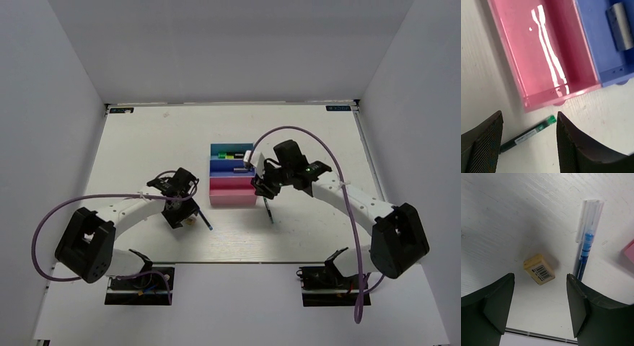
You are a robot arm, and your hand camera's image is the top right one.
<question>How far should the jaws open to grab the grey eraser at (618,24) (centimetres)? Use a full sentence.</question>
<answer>The width of the grey eraser at (618,24) is 2.1 cm.</answer>
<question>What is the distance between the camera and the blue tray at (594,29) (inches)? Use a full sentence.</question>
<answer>From the lens, the blue tray at (594,29) is about 9.8 in away.</answer>
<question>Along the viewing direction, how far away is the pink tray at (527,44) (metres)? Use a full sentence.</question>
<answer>The distance from the camera to the pink tray at (527,44) is 0.247 m.</answer>
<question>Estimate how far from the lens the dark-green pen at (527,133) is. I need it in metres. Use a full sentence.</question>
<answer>The camera sees the dark-green pen at (527,133) at a depth of 0.252 m.</answer>
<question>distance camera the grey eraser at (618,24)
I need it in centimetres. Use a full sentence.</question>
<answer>The grey eraser at (618,24) appears at a camera distance of 23.3 cm.</answer>
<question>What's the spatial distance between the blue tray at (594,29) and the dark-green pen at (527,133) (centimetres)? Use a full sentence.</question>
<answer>The blue tray at (594,29) and the dark-green pen at (527,133) sit about 15.4 cm from each other.</answer>
